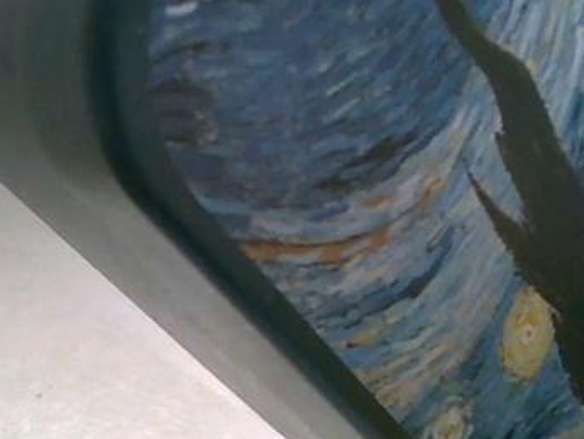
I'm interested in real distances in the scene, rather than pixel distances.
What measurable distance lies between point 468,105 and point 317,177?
0.020m

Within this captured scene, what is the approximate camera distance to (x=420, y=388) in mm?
69

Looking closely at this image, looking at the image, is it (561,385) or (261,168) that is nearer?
(261,168)

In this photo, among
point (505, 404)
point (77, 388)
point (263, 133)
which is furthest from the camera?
point (77, 388)

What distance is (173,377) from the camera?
0.445ft

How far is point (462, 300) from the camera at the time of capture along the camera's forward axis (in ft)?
0.234

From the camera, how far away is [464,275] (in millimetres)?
71

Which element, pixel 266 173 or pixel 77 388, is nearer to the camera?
pixel 266 173

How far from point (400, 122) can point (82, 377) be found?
0.285ft

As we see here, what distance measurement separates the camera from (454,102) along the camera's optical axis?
6.6cm

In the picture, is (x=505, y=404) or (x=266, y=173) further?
(x=505, y=404)

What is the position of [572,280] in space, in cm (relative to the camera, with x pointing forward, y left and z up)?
(8.5, -3.5, -0.8)

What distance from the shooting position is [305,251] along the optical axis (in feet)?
0.188

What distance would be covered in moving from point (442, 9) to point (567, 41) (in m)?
0.021

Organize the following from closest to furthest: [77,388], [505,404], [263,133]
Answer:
[263,133] < [505,404] < [77,388]

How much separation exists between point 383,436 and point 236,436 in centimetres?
8.9

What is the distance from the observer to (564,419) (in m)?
0.088

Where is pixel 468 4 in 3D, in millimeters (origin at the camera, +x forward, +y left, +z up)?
(65, -16, 20)

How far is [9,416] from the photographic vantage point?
11.4 centimetres

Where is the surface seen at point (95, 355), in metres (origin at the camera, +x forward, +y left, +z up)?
(0.124, 0.037, -0.026)

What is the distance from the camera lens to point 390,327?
6.5cm
